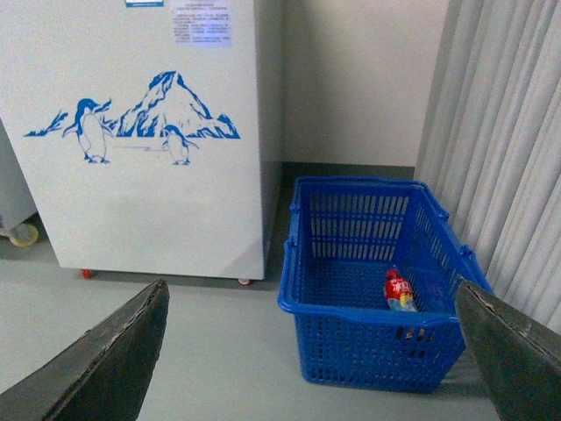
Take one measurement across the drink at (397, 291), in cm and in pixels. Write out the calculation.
Real size: about 6.2 cm
Endpoints: (385, 296), (411, 287)
Apparent size = sqrt((411 - 385)^2 + (296 - 287)^2) = 28 px
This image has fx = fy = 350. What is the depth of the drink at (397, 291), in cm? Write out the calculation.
Distance = focal length * real size / apparent size = 350 * 6.2 / 28 = 77.5 cm
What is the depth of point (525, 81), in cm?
55.7
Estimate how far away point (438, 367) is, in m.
0.603
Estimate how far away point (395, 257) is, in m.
0.934
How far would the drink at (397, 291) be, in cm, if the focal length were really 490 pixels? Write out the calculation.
Distance = focal length * real size / apparent size = 490 * 6.2 / 28 = 108.5 cm
